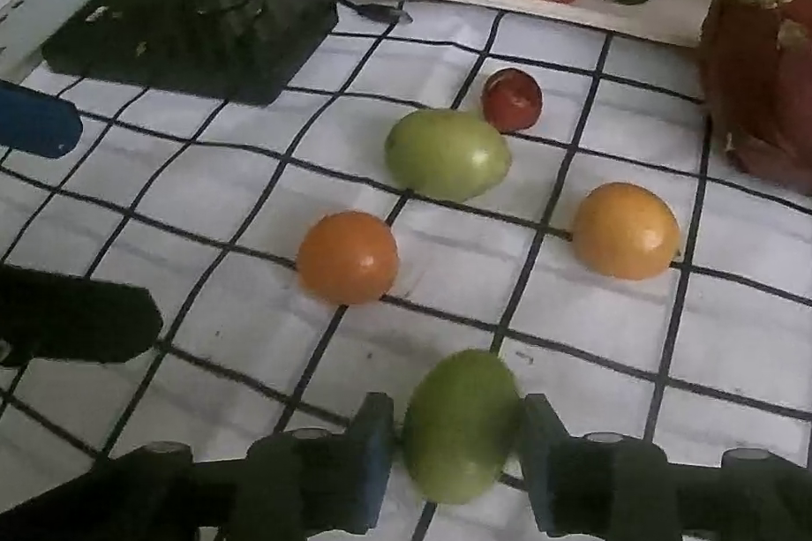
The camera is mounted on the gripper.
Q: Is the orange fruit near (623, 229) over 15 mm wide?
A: yep
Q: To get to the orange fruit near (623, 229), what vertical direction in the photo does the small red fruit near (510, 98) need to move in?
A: down
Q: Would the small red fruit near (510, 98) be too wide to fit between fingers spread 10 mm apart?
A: yep
